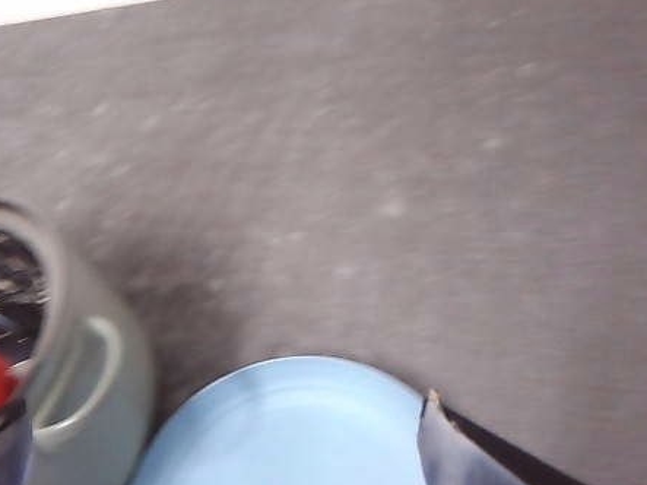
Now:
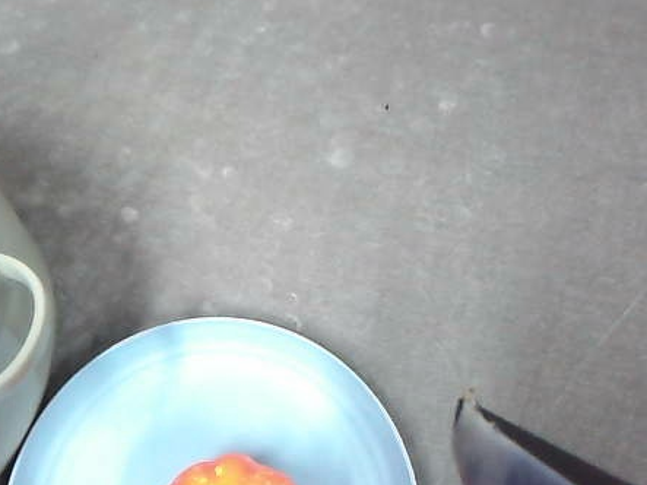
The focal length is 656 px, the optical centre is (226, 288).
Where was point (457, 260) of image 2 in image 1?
[513, 280]
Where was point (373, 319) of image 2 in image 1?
[434, 344]
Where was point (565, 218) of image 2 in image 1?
[620, 224]
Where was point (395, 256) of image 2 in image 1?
[451, 285]
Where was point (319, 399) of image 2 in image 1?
[385, 420]
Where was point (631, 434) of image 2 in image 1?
out of view
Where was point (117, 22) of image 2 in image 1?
[200, 133]
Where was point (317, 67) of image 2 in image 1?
[370, 135]
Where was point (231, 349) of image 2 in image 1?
[302, 385]
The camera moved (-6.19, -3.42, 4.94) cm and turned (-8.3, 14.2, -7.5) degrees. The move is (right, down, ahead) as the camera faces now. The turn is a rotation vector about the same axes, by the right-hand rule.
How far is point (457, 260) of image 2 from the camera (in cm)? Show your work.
Match in image 1: (513, 280)
Lens distortion: small
Without the rotation = (513, 280) rotated by (8.3, -14.2, 7.5) degrees = (341, 213)
Shift in x = 341 - 457 = -116 px
Pixels from centre = 341 - 226 = 115 px
Depth = (focal length × move right - pixels from centre × move ahead) / shift = (656 × (-6.19) - 115 × 4.94) / (-116) = (-4060.64 - 568.1) / (-116) = -4628.74 / (-116) = 39.9 cm
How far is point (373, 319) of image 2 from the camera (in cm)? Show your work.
Match in image 1: (434, 344)
Lens distortion: small
Without the rotation = (434, 344) rotated by (8.3, -14.2, 7.5) degrees = (262, 263)
Shift in x = 262 - 373 = -111 px
Pixels from centre = 262 - 226 = 36 px
Depth = (focal length × move right - pixels from centre × move ahead) / shift = (656 × (-6.19) - 36 × 4.94) / (-111) = (-4060.64 - 177.84) / (-111) = -4238.48 / (-111) = 38.2 cm
